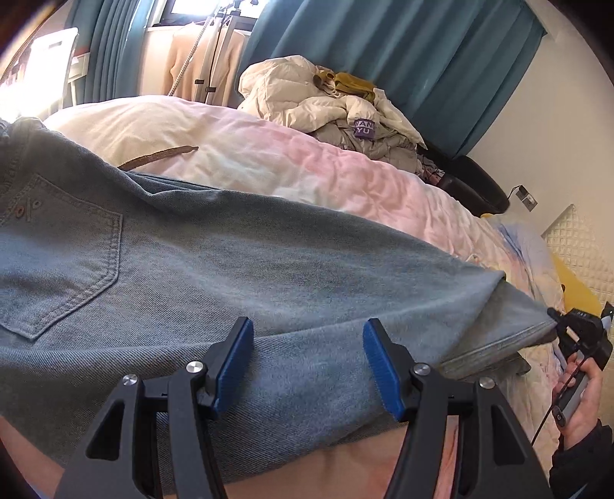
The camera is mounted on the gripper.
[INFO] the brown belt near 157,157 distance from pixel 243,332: 23 centimetres.
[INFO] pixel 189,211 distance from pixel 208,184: 6 centimetres.
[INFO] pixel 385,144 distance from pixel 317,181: 75 centimetres.
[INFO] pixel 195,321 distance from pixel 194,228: 9 centimetres.
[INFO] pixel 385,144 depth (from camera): 88 centimetres.
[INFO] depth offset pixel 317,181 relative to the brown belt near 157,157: 12 centimetres.
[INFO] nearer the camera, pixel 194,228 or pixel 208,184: Pixel 194,228.
